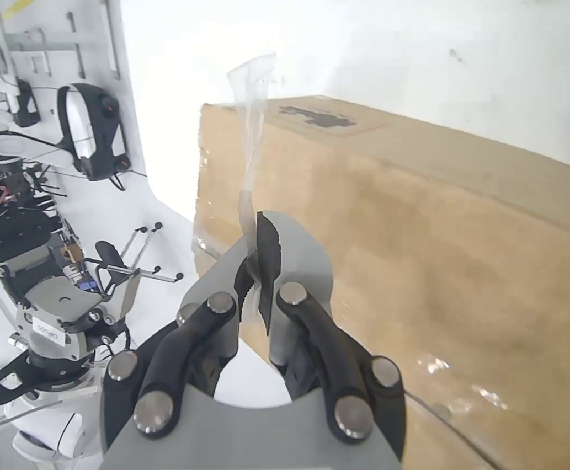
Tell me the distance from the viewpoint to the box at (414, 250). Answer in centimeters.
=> About 12.6 cm.
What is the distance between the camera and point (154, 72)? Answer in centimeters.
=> About 45.9 cm.
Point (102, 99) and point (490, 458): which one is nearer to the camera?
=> Point (490, 458).
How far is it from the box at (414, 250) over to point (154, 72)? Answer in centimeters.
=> About 54.8 cm.
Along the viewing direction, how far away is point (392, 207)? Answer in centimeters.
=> About 12.5 cm.
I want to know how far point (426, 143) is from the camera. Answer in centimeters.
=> About 16.6 cm.
